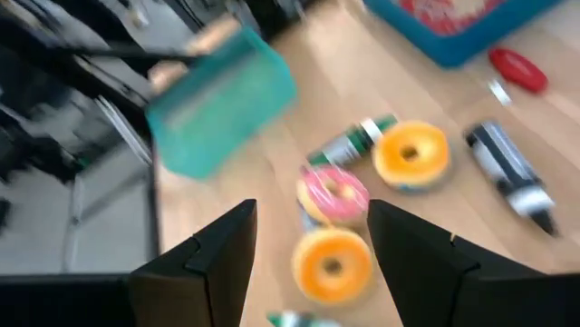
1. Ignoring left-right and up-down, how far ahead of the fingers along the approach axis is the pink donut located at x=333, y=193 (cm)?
Roughly 21 cm
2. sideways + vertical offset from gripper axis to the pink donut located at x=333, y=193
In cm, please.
Right 4 cm, down 10 cm
